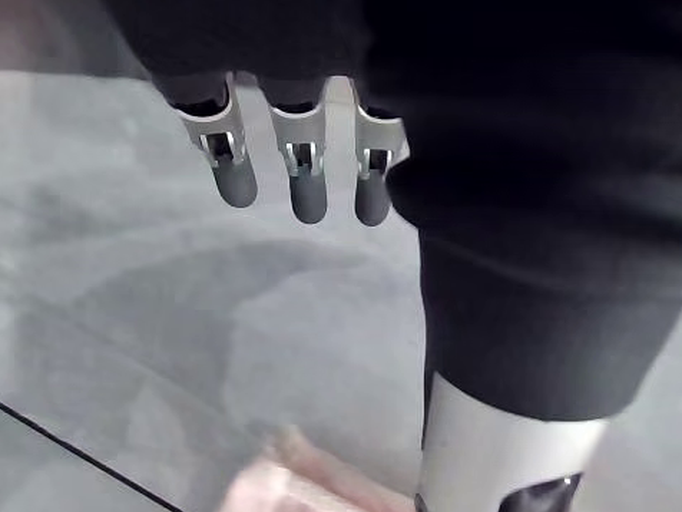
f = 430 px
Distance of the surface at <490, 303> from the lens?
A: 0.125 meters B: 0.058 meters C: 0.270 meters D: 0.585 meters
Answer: B
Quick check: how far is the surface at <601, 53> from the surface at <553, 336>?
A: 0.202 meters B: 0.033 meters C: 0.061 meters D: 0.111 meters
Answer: B
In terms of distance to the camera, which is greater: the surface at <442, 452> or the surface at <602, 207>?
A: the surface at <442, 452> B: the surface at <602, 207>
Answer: A
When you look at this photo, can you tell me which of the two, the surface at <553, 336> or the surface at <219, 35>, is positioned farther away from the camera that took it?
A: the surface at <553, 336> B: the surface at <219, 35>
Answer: B
